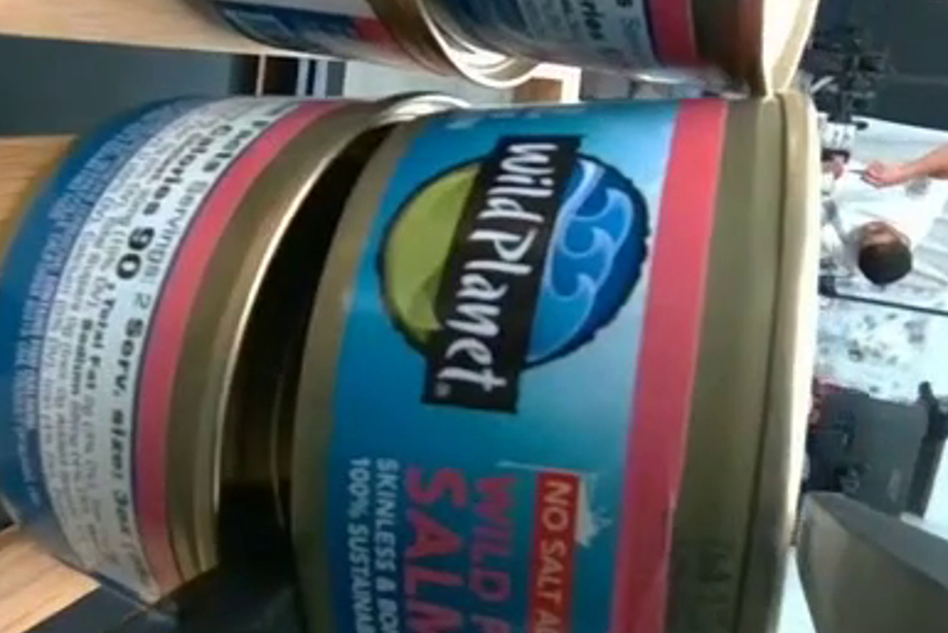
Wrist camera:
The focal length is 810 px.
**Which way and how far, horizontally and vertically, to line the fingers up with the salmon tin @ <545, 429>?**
Adjust 0.2 inches left and 1.1 inches up.

